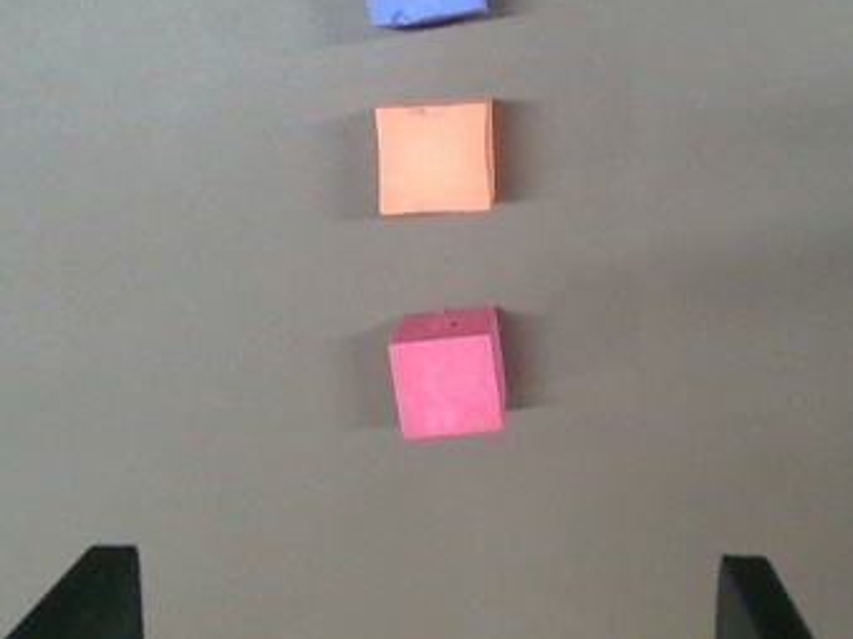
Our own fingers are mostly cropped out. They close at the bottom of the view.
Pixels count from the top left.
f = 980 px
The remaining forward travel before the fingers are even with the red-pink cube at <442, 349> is 39.6 centimeters.
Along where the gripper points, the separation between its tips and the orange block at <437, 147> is 38.7 centimeters.
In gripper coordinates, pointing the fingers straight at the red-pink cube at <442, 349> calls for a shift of 1.9 centimeters left and 3.5 centimeters down.
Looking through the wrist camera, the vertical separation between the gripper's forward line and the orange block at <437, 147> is 8.0 centimeters up.
